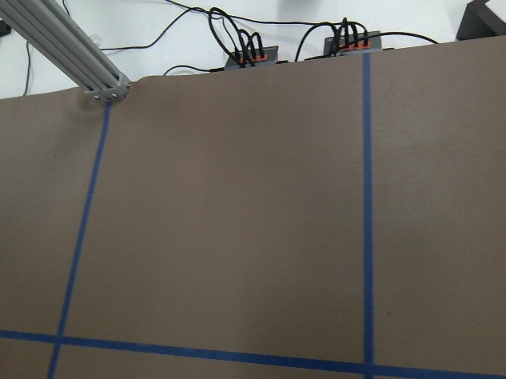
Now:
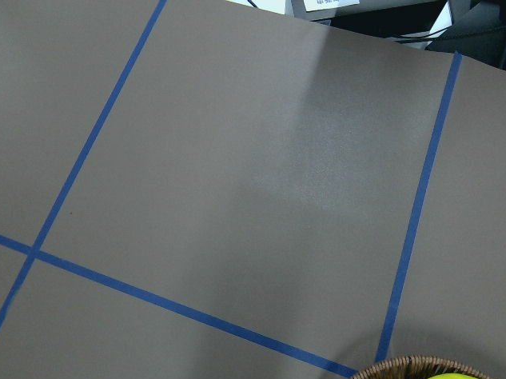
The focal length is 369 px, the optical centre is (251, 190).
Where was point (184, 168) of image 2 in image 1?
[490, 226]
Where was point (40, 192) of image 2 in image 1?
[344, 301]
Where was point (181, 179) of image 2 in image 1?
[494, 239]
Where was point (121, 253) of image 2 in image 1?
[475, 342]
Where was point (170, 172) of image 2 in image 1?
[477, 235]
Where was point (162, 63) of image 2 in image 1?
[400, 128]
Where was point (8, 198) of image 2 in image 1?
[312, 318]
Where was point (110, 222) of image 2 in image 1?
[442, 311]
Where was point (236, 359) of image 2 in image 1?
out of view
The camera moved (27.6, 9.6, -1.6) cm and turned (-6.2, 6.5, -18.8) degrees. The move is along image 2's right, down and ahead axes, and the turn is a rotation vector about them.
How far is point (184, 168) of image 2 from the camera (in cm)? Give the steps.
Same point in image 1: (490, 226)
Lens distortion: small
Corrected for the turn = (490, 226) rotated by (6.2, -6.5, 18.8) degrees = (416, 249)
Parallax in x = 416 - 184 = 232 px
Pixels from centre = 416 - 251 = 165 px
Depth = (focal length * move right - pixels from centre * move ahead) / parallax = (369 * 27.6 - 165 * (-1.6)) / 232 = (10184.4 - (-264)) / 232 = 10448.4 / 232 = 45.0 cm
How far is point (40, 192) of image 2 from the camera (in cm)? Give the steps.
Same point in image 1: (344, 301)
Lens distortion: small
Corrected for the turn = (344, 301) rotated by (6.2, -6.5, 18.8) degrees = (267, 274)
Parallax in x = 267 - 40 = 227 px
Pixels from centre = 267 - 251 = 16 px
Depth = (focal length * move right - pixels from centre * move ahead) / parallax = (369 * 27.6 - 16 * (-1.6)) / 227 = (10184.4 - (-25.6)) / 227 = 10210 / 227 = 45.0 cm
